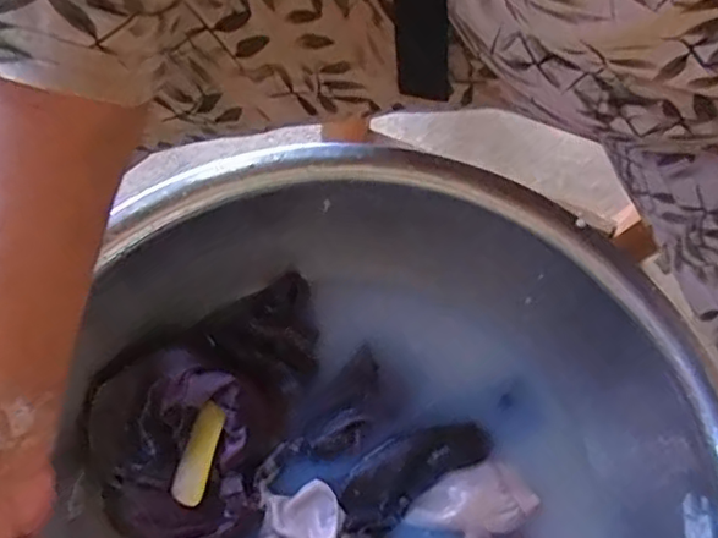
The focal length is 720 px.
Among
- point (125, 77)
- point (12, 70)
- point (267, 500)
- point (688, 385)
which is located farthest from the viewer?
point (267, 500)

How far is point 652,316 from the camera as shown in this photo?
1.963ft

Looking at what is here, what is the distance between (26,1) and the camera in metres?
0.281

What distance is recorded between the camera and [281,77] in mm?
421

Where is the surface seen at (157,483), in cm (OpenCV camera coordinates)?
(-18.6, 19.8, 66.4)

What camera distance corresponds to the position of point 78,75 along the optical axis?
29.1 cm

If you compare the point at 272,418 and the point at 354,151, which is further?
the point at 272,418

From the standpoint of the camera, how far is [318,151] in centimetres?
63.3

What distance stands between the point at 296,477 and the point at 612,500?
298mm

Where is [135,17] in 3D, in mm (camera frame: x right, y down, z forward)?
(-95, -107, 305)

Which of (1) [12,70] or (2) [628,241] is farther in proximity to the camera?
(2) [628,241]

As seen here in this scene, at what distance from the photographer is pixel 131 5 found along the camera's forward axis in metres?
0.303

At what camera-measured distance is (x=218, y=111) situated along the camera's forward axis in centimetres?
42.6

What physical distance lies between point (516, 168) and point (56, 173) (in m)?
0.646

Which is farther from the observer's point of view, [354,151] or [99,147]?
[354,151]

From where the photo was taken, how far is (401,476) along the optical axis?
69.7 cm

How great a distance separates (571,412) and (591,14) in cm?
51.4

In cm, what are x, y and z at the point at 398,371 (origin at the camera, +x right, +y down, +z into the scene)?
(4.0, 10.5, 73.8)

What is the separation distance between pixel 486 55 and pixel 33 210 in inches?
9.70

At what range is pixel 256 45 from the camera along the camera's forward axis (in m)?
0.403

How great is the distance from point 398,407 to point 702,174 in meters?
0.400

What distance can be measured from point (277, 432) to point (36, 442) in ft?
1.381

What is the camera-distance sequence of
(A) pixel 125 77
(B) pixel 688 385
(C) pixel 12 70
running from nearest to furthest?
(C) pixel 12 70 < (A) pixel 125 77 < (B) pixel 688 385
